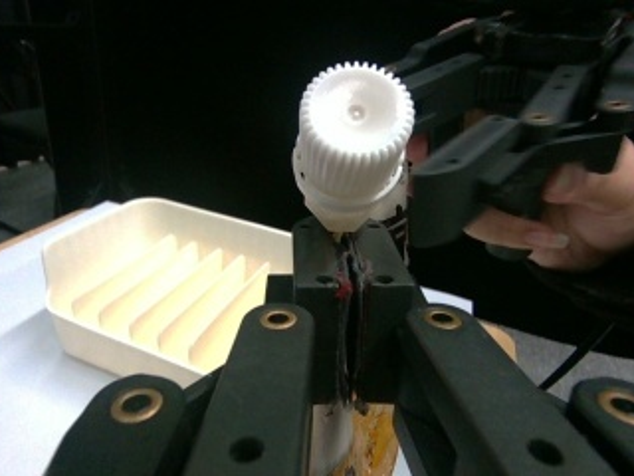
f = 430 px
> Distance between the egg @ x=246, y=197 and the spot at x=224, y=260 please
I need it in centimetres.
This photo doesn't show any egg.
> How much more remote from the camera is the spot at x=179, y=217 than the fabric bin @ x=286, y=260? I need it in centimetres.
This image doesn't seem to have a fabric bin in it.
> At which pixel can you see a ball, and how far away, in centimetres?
I don't see any ball in this image.
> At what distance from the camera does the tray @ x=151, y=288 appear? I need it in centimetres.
That's 34.1 centimeters.
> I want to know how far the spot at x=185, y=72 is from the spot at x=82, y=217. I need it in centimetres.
Estimated: 53.5 centimeters.
